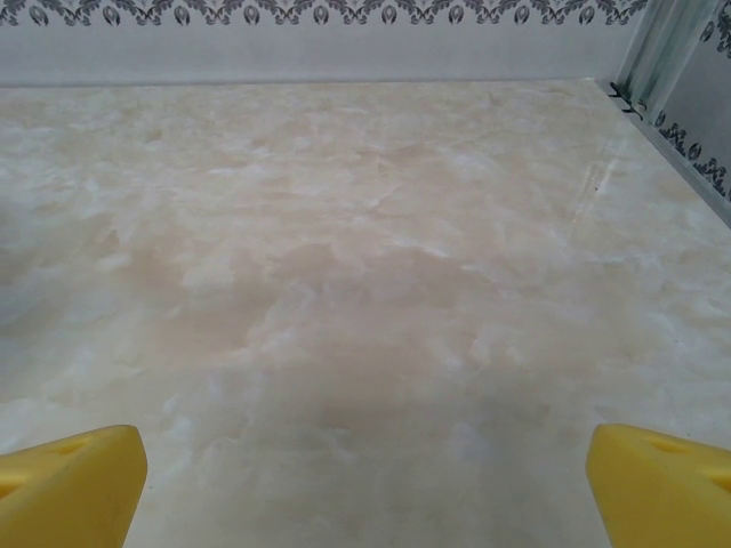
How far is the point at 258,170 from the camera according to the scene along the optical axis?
300 mm

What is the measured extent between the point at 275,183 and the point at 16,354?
16.5cm

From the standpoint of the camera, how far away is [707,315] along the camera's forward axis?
0.222 meters

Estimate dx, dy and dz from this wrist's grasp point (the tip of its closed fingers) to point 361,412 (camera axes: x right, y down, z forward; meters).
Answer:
(-0.002, 0.020, 0.092)

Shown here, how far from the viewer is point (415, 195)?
284 millimetres

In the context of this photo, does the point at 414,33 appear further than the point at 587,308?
Yes

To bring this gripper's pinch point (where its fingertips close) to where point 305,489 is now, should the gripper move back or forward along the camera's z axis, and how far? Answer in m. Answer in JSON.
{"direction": "forward", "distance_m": 0.071}

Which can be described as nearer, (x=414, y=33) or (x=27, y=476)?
(x=27, y=476)

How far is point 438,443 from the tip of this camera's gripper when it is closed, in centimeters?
9.3

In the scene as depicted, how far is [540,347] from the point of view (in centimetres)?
20.8

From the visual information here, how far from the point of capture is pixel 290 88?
383 millimetres

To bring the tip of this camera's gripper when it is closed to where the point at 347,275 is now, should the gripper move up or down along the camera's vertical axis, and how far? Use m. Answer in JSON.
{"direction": "up", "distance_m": 0.037}

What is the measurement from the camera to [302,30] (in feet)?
1.299

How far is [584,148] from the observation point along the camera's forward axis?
1.073 ft

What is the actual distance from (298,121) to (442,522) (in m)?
0.290

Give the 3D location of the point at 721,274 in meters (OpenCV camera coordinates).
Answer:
(0.194, -0.002, 0.242)

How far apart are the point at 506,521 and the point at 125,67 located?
1.508ft

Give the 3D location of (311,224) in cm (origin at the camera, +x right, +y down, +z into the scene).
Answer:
(-3.2, -3.2, 26.4)

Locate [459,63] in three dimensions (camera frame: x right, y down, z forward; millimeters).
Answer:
(89, -205, 424)

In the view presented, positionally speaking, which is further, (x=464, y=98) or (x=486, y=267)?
(x=464, y=98)

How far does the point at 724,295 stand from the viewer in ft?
0.762

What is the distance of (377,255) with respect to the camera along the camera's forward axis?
247 mm

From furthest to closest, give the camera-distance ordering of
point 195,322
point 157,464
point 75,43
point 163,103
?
point 75,43
point 163,103
point 195,322
point 157,464

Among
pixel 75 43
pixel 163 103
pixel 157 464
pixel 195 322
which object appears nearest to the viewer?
pixel 157 464

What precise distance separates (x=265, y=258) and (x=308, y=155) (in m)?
0.103

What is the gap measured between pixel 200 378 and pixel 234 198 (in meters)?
0.127

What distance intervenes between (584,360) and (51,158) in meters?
0.353
